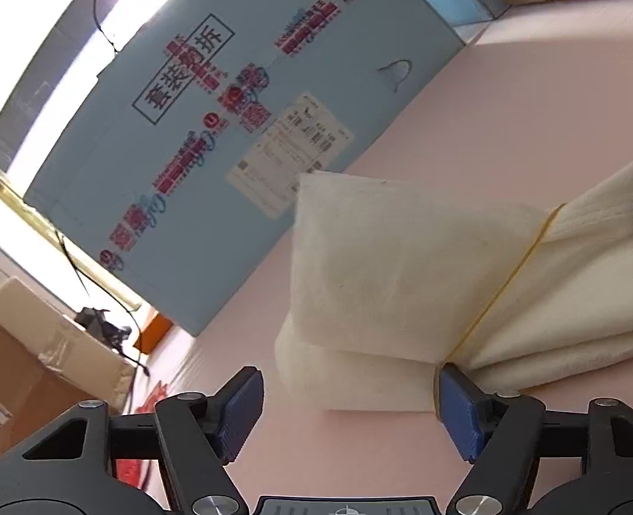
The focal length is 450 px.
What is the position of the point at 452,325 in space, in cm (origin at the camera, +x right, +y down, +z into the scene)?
(4.7, 2.4, 14.9)

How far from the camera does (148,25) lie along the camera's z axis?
0.411 m

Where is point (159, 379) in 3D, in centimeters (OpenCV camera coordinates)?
(-20.9, 16.0, 55.4)

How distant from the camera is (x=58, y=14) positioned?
8.899ft

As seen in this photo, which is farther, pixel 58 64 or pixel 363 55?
pixel 58 64

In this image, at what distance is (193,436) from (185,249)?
17.12 inches

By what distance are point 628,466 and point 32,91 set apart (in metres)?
3.360

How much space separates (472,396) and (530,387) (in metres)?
0.040

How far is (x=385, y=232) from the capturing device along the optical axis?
0.500 feet

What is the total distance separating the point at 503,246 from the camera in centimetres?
13.9

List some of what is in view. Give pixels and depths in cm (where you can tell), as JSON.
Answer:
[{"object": "yellow rubber band", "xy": [502, 287]}, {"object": "folded white shopping bag", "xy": [409, 285], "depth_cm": 15.1}]

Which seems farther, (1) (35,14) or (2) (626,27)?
(1) (35,14)

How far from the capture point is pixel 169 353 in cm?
60.4

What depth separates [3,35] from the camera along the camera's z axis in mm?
2359

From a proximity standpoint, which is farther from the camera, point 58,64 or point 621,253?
point 58,64

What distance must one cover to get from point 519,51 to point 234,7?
28.7cm

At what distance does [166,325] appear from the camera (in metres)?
0.721

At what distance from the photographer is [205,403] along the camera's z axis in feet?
0.348
